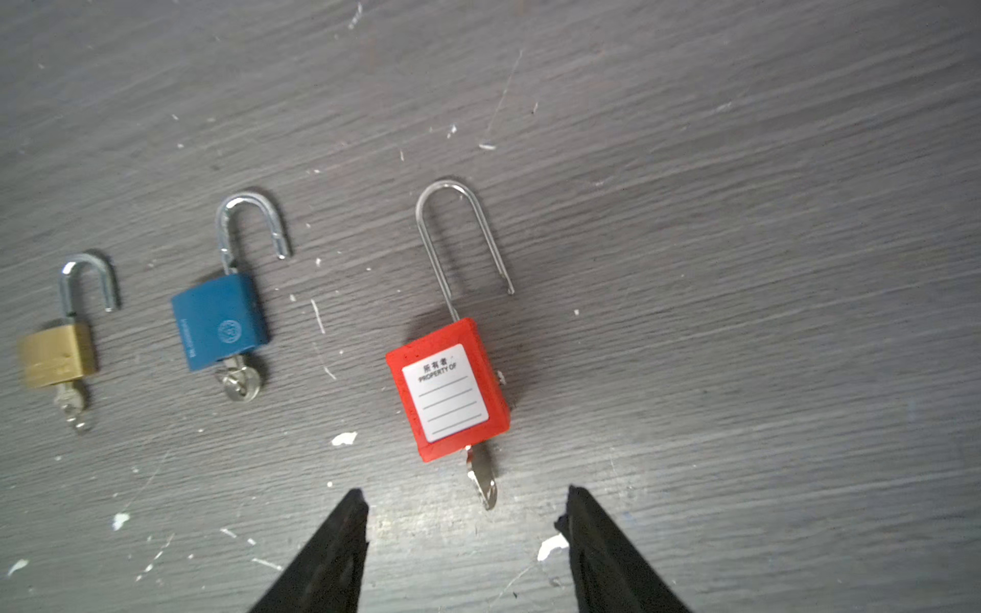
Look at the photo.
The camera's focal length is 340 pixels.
### If sunlight bounced off a mirror at the white label at <444, 390> and landed on the blue padlock at <216, 311>, which way in the frame would the reflected light travel, left or right?
left

### To make the white label at <444, 390>'s bounding box enclose the blue padlock at <216, 311> as well, do you extend it on the right or left side?
left

